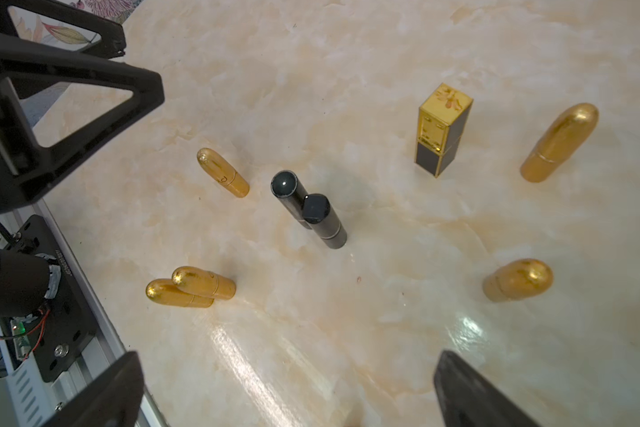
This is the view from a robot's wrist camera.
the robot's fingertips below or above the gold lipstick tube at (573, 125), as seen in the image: Below
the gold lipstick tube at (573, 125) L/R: Right
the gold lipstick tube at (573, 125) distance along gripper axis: 10.9 centimetres
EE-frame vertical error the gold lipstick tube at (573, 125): Up: 4.7 centimetres
